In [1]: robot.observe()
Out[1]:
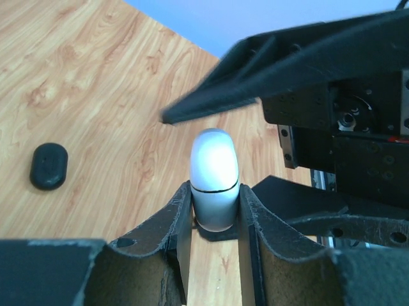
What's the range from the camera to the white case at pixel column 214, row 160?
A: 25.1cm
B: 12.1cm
B
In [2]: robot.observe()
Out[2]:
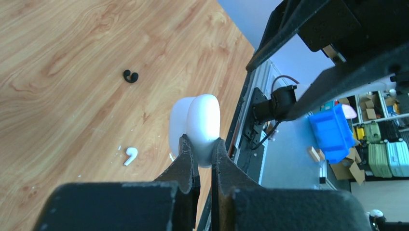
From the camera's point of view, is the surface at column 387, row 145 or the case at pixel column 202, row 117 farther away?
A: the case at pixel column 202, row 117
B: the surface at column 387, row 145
B
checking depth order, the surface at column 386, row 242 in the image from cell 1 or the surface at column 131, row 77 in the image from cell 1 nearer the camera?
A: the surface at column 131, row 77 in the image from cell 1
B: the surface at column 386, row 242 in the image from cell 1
B
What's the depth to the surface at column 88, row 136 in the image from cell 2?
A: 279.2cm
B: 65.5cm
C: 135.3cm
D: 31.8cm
D
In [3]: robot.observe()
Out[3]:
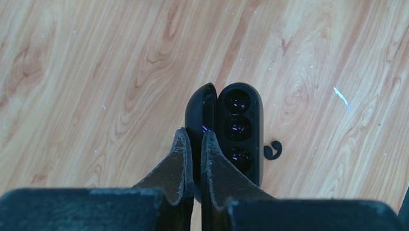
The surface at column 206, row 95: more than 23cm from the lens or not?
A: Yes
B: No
B
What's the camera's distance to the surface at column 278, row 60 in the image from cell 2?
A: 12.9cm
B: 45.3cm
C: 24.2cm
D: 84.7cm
D
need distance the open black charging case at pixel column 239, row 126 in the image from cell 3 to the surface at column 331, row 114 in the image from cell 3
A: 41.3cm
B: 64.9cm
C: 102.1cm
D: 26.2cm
D
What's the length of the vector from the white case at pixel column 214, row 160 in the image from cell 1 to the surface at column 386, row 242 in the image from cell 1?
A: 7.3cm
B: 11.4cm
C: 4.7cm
B
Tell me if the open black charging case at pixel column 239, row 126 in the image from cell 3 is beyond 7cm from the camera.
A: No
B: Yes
B
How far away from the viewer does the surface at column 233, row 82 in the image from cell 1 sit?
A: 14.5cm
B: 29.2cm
A
